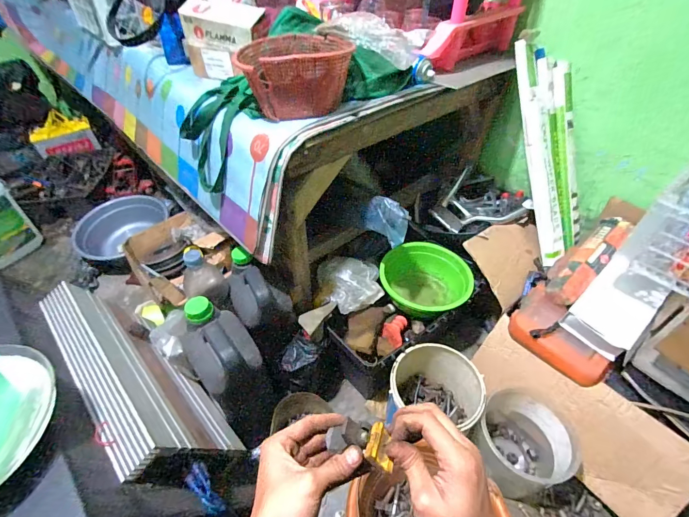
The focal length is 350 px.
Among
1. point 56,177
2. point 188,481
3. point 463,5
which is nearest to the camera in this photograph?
point 188,481

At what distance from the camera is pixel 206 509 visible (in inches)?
19.46

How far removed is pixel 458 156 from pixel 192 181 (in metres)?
0.69

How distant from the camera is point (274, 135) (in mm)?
573

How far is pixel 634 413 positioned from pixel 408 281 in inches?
20.26

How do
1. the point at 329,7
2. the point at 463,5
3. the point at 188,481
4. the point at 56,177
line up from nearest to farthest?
1. the point at 188,481
2. the point at 463,5
3. the point at 329,7
4. the point at 56,177

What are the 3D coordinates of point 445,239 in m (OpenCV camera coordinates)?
(0.262, -0.049, 0.898)

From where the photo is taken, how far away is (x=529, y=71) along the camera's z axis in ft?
2.58

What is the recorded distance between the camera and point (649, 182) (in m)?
0.81

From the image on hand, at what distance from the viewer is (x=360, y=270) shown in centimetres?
79.9

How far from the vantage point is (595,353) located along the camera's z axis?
0.69 metres

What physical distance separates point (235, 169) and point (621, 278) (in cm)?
79.3

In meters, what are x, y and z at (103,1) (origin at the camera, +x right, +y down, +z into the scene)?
(-0.610, -0.650, 0.878)

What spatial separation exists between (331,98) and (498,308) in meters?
0.60

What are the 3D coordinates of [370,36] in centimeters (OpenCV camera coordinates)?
(4.6, -38.8, 60.6)

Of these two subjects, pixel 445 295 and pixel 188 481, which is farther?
pixel 445 295

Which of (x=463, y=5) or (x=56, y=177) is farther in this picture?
(x=56, y=177)

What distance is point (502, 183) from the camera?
103.2 centimetres

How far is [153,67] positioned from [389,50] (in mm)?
594

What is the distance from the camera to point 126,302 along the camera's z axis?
1.06 meters

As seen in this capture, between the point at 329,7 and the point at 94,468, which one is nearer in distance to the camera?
the point at 94,468

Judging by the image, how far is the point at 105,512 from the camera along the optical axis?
0.39 metres

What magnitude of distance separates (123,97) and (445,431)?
1.14 metres
